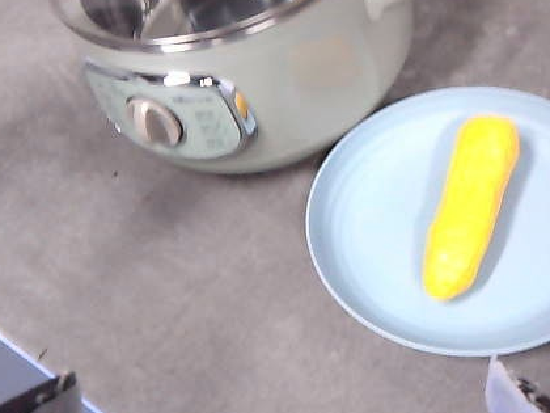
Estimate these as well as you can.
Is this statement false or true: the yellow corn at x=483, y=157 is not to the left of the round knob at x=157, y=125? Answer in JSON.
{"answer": "true"}
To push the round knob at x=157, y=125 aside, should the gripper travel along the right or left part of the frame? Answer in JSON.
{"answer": "left"}
